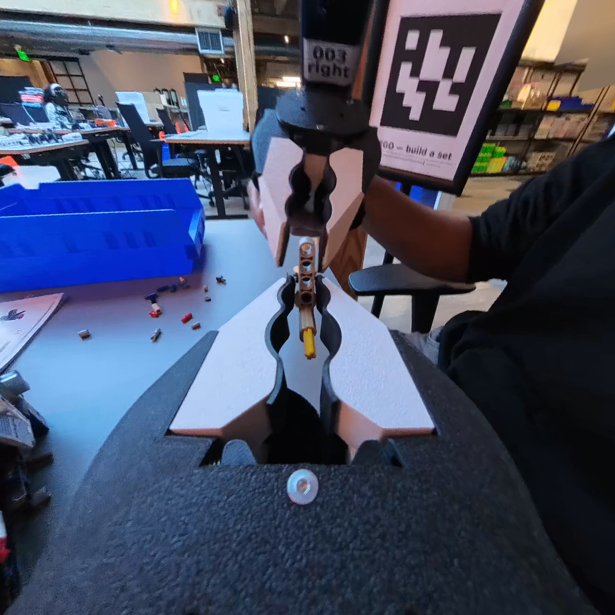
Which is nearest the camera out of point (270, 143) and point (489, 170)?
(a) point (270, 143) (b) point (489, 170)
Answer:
(a) point (270, 143)
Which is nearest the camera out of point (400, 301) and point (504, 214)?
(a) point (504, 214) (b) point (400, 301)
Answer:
(a) point (504, 214)
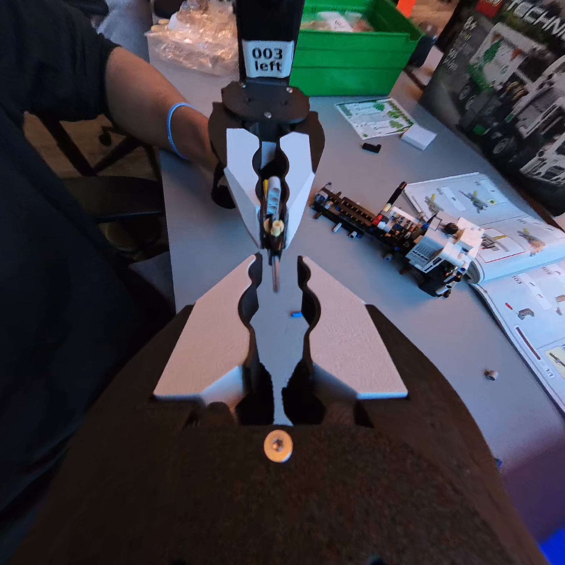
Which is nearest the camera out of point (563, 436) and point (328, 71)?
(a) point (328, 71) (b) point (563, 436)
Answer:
(b) point (563, 436)
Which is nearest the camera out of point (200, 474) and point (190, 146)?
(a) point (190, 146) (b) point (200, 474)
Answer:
(b) point (200, 474)
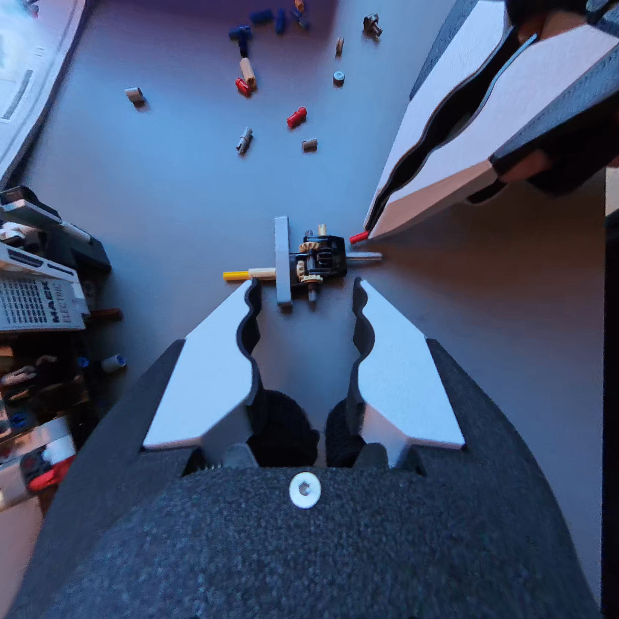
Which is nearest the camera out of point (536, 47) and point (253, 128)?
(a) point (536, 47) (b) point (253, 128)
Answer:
(a) point (536, 47)
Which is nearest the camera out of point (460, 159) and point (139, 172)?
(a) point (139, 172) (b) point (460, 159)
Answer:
(b) point (460, 159)
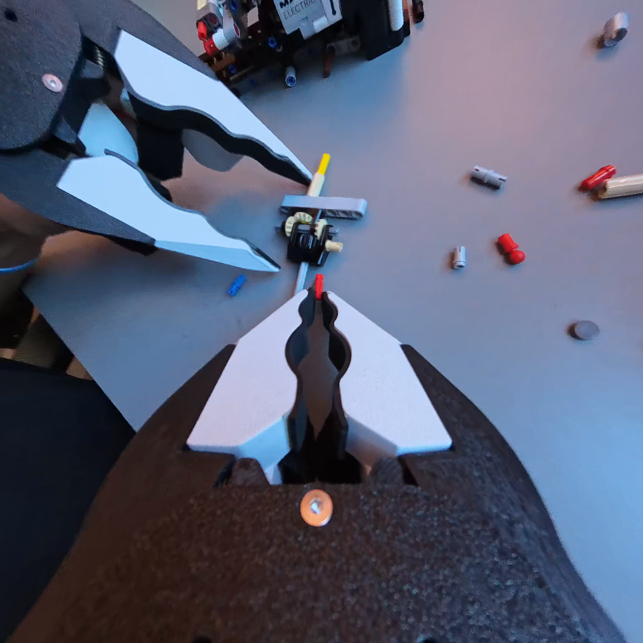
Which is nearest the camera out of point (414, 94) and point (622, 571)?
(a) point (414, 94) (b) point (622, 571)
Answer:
(b) point (622, 571)
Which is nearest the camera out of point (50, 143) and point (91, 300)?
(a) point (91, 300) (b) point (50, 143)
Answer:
(b) point (50, 143)
